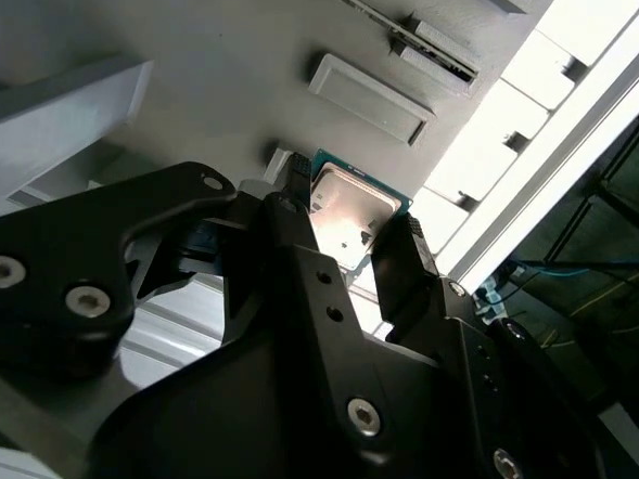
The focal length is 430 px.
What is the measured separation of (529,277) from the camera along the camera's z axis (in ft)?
3.800

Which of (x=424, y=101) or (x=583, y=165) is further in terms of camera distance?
(x=583, y=165)

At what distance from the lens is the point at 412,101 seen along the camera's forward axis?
7.60 inches

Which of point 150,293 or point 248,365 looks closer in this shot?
point 248,365

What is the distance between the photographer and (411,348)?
0.109 metres

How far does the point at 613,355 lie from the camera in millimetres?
1404

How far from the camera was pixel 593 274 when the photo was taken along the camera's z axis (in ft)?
4.051

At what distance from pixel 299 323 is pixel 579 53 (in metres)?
0.199

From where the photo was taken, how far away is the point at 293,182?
128mm

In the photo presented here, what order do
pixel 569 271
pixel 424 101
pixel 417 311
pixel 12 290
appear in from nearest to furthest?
pixel 12 290
pixel 417 311
pixel 424 101
pixel 569 271

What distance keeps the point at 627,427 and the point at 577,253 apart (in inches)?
27.05

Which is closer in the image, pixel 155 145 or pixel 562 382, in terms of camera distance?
pixel 562 382

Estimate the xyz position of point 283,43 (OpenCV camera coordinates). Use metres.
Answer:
(-0.016, -0.087, 0.189)

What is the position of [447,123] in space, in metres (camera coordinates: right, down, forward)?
(0.061, -0.056, 0.204)

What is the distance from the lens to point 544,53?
0.641 feet

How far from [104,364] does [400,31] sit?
16.1 cm

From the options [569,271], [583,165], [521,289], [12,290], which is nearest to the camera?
[12,290]

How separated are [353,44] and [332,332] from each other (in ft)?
0.502

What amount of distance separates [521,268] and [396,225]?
1138 millimetres

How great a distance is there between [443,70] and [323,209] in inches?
3.13

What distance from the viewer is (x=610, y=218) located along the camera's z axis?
1143mm

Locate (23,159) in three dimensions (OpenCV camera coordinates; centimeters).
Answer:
(-8.8, -2.4, 12.7)

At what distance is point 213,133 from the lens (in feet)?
0.690
